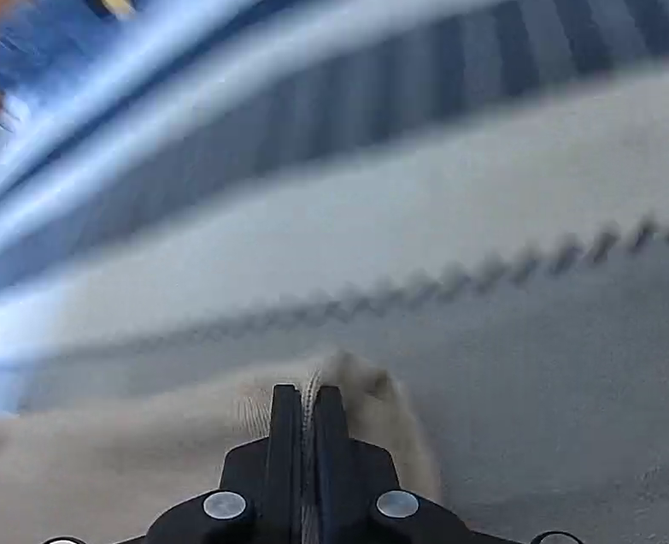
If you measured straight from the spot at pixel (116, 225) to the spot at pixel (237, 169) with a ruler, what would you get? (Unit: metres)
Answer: Approximately 0.118 metres.
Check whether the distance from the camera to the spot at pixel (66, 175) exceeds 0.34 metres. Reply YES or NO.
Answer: YES
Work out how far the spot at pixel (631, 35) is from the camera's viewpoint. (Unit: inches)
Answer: 7.4 inches.
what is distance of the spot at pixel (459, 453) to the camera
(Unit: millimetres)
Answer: The depth is 152 millimetres.
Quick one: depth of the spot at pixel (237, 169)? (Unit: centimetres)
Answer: The depth is 29.8 centimetres.
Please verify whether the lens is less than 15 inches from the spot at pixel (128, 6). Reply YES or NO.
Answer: NO
